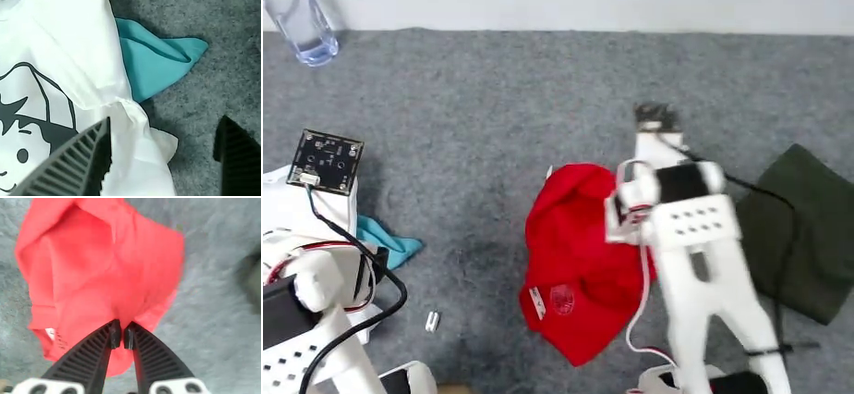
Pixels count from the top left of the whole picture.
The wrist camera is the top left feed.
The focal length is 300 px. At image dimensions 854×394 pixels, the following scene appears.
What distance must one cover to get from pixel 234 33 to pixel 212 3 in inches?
1.36

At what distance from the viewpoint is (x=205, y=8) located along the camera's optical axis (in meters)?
0.271

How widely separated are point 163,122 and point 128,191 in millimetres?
77

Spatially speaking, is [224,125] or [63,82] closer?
[224,125]

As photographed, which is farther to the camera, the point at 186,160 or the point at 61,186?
the point at 186,160

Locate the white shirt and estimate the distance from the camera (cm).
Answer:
(34, 92), 25.9 cm

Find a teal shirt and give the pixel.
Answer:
(157, 60)

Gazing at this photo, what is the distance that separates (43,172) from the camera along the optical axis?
0.097 metres

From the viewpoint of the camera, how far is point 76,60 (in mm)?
257

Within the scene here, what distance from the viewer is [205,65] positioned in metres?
0.271

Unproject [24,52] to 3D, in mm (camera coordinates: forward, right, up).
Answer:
(275, -95, 41)

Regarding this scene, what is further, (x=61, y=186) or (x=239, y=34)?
(x=239, y=34)

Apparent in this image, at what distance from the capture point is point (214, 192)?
26.7 cm

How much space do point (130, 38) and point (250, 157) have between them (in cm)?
19.0

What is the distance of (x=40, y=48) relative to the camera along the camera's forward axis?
0.268 m

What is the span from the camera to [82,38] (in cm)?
25.3

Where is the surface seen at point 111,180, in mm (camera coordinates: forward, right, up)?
(229, -14, -61)

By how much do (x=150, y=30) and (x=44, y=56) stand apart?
0.329 ft

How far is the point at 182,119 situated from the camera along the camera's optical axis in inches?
10.87
